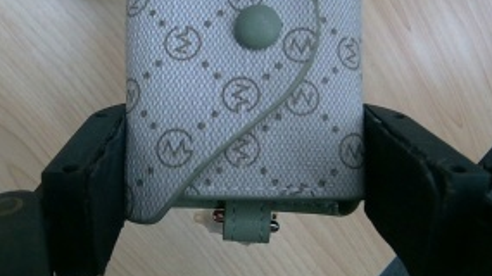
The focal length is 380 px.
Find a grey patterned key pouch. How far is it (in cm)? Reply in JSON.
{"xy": [246, 147], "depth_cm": 8.3}
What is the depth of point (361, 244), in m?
0.278
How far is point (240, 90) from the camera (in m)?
0.083
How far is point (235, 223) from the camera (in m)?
0.088
